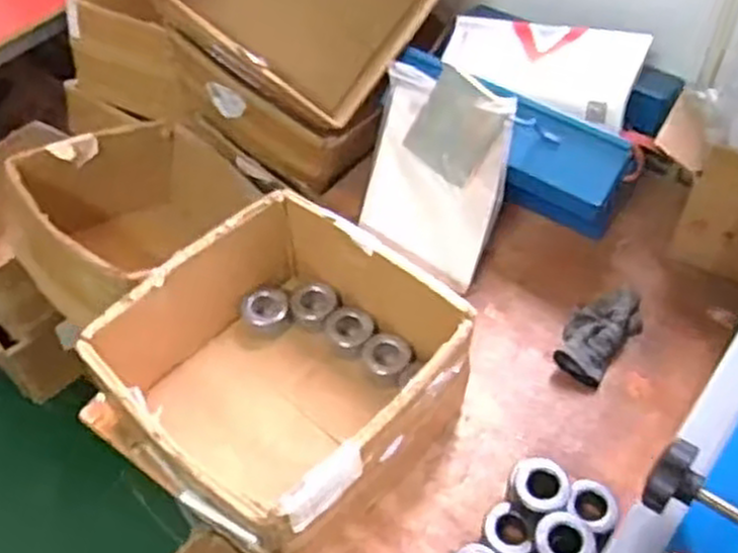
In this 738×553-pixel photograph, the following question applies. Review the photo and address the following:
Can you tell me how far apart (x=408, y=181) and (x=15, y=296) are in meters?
0.71

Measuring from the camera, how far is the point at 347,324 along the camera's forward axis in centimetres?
101.2

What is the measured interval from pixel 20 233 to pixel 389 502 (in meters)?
0.82

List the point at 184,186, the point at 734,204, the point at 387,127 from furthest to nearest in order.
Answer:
the point at 184,186, the point at 387,127, the point at 734,204

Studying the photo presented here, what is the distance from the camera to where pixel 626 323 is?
1.02m

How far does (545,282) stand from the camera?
3.709 ft

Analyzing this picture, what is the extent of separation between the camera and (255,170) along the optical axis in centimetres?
130.1

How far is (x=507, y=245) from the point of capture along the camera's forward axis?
1.14 metres

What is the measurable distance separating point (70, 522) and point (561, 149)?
1.19m

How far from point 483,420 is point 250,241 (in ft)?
1.19

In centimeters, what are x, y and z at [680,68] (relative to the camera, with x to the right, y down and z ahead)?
(43.0, -28.6, 107.6)

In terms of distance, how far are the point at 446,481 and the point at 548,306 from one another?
294 millimetres

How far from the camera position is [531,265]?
113.5 centimetres

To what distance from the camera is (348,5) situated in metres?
1.20

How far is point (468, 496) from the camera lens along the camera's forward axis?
35.36 inches

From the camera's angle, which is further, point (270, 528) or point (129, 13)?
point (129, 13)

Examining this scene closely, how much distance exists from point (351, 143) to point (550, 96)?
0.29 m

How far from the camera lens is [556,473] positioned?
0.84 meters

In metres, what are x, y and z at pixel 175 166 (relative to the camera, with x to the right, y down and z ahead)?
(-0.344, -0.196, 1.409)

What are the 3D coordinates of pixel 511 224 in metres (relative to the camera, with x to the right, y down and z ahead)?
(0.208, -0.074, 1.131)

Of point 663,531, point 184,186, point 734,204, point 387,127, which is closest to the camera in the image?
point 663,531

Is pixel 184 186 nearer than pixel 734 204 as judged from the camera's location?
No
